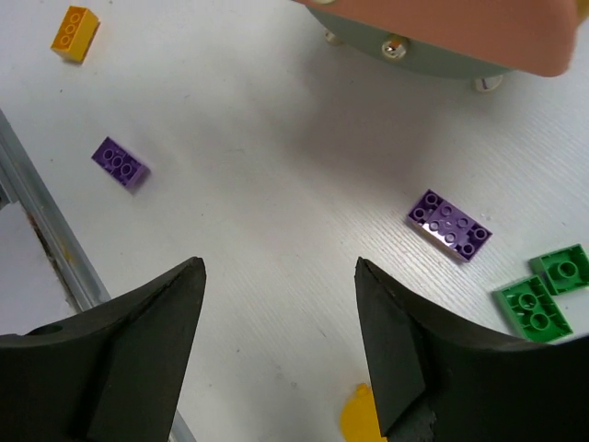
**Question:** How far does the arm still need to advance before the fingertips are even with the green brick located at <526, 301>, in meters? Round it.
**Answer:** 0.05 m ahead.

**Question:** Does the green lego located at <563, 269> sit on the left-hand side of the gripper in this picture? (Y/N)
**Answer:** N

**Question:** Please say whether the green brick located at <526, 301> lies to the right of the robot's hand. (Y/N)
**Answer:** Y

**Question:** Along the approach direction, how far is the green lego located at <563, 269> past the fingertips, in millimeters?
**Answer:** Roughly 71 mm.

